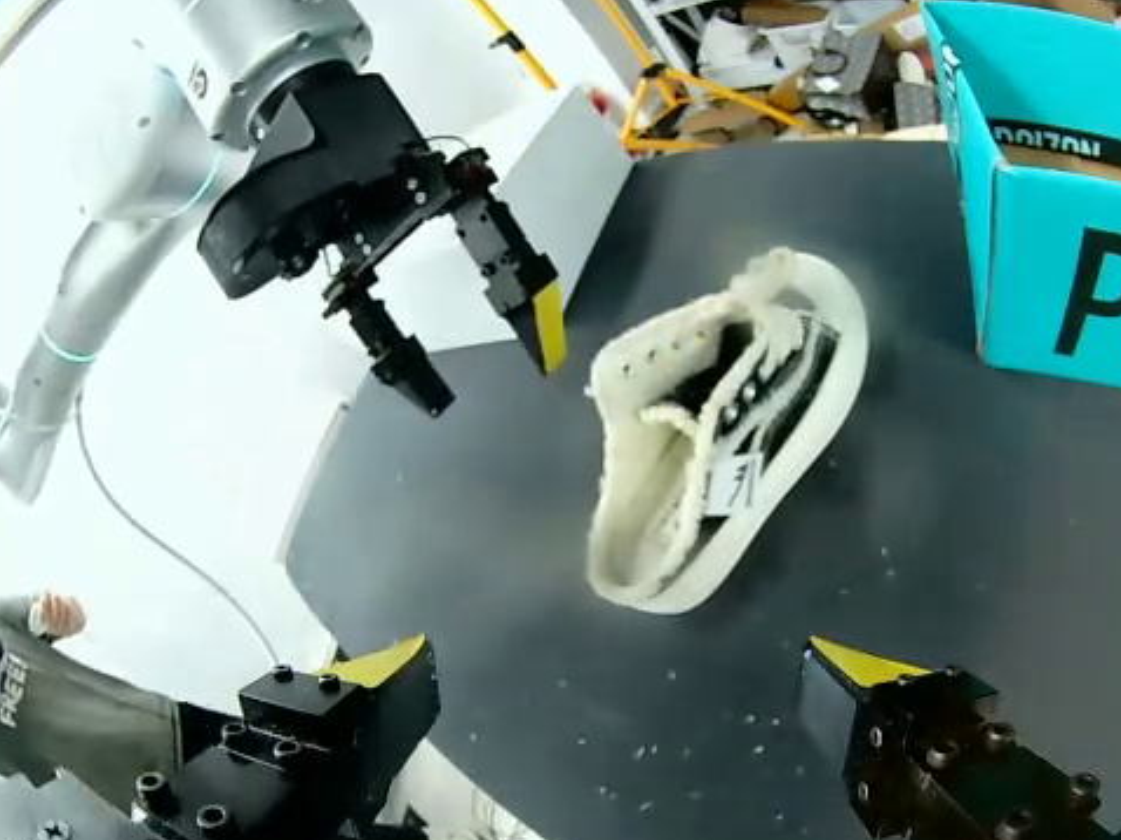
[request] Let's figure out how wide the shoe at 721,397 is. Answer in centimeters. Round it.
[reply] Looks like 14 cm.
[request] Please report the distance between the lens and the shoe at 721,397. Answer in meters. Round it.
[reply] 0.23 m, roughly.
